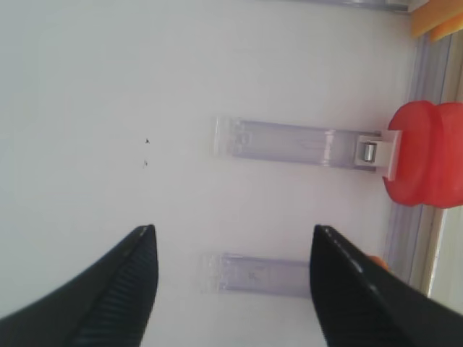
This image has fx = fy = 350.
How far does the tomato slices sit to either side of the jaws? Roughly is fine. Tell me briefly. About 13 centimeters right, I think.
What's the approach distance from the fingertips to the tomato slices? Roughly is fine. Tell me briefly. 12 centimeters ahead.
